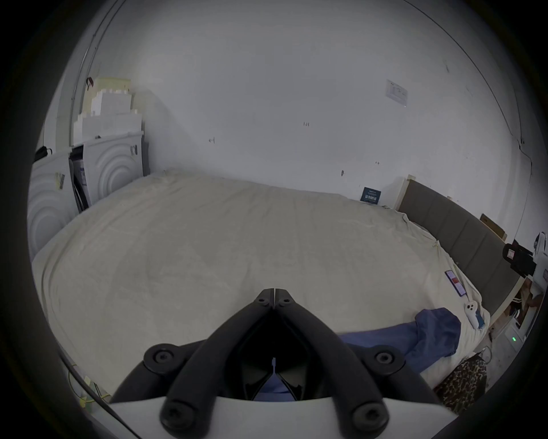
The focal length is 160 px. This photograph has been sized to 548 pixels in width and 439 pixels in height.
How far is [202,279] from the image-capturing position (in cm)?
34.8

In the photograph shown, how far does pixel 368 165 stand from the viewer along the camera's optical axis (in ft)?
3.487

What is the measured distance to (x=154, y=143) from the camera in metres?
1.017

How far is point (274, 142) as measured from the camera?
1033 mm

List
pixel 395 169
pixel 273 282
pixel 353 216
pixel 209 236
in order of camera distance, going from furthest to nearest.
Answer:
pixel 395 169
pixel 353 216
pixel 209 236
pixel 273 282

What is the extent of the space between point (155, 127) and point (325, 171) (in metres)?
1.431

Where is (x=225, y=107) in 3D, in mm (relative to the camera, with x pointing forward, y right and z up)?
(916, -342, 786)

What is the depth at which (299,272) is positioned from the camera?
1.389ft

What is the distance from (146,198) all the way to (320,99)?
3.940ft

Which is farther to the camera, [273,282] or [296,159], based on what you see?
[296,159]

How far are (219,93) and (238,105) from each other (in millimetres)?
177

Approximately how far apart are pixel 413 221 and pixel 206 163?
5.283 ft

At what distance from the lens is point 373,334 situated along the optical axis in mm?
269

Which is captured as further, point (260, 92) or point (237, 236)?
point (260, 92)

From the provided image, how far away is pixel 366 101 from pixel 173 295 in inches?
57.49

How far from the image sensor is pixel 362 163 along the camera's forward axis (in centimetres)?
106.2

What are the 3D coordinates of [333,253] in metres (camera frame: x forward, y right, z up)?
(0.518, 0.199, -0.114)

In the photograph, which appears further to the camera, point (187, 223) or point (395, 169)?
point (395, 169)

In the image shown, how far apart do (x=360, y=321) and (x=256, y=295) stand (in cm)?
26.0

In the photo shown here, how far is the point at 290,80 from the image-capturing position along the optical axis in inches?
32.10

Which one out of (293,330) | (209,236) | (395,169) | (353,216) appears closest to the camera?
(293,330)

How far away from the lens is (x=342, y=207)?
917 millimetres

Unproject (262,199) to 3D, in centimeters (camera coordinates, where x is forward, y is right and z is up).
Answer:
(82.9, -6.2, 10.8)
